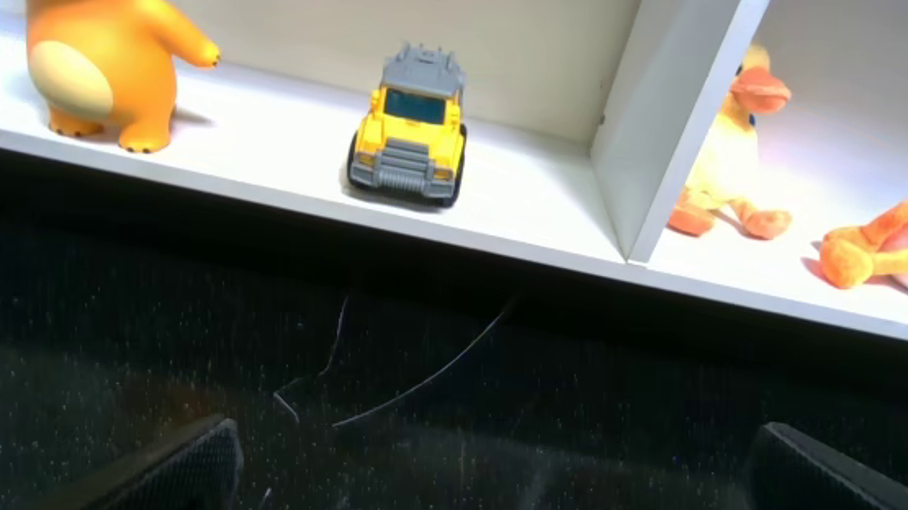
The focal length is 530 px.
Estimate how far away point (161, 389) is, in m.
0.28
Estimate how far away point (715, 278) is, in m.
0.30
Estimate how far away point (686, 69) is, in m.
0.27
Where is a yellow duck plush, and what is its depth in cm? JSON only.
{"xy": [725, 172], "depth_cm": 34.8}
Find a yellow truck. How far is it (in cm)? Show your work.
Position in the image: (409, 139)
Endpoints: (400, 190), (431, 51)
Size in pixels = √((431 - 400)² + (190 - 51)²) = 142 px
Physical size ≈ 7.8 cm
Depth = focal length × physical size / size in pixels = 530 × 7.8 / 142 = 29.1 cm
